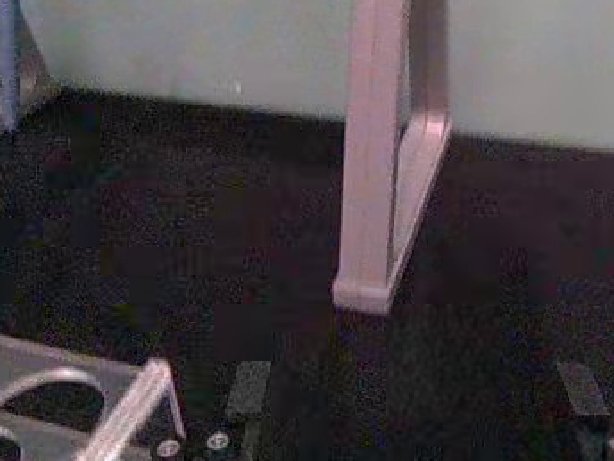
depth at point 448,420	26.5 cm
estimated depth of point 309,61	45.9 cm
range to point 88,0	48.8 cm
viewer distance to point 2,217	39.1 cm
point 520,258 depth (from camera)	33.8 cm
